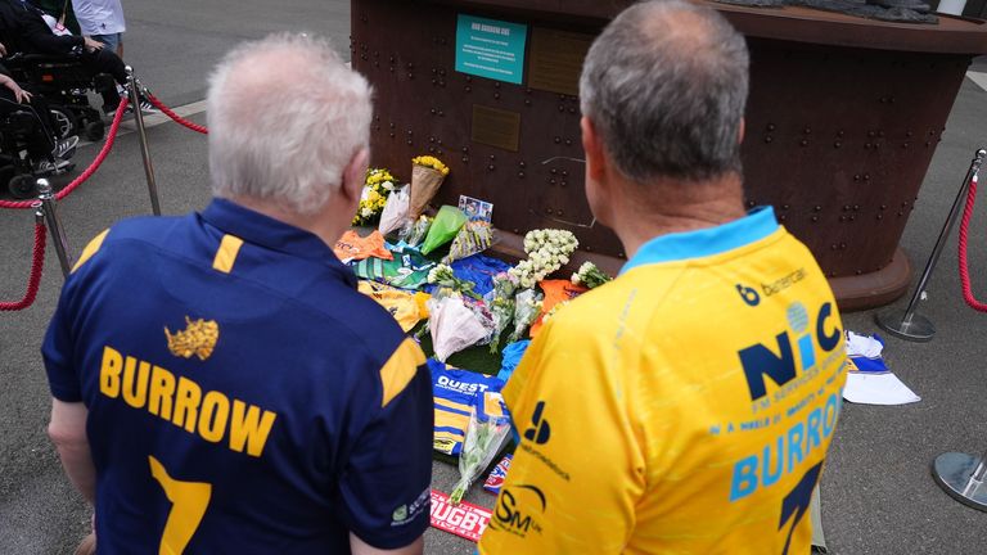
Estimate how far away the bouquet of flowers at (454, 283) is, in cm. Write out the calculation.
Endpoints: (430, 269), (478, 299)
True size ≈ 39.9 cm
Size in pixels = √((478 - 430)² + (299 - 269)²) = 57 px
Focal length ≈ 660 px
Depth = focal length · true size / size in pixels = 660 · 39.9 / 57 = 462.0 cm
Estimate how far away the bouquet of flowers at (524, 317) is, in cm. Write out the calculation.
Endpoints: (527, 288), (520, 338)
True size ≈ 33.6 cm
Size in pixels = √((527 - 520)² + (338 - 288)²) = 50 px
Depth = focal length · true size / size in pixels = 660 · 33.6 / 50 = 443.5 cm
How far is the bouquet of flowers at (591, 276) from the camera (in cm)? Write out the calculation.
Endpoints: (580, 265), (603, 284)
True size ≈ 21.3 cm
Size in pixels = √((603 - 580)² + (284 - 265)²) = 30 px
Depth = focal length · true size / size in pixels = 660 · 21.3 / 30 = 468.6 cm
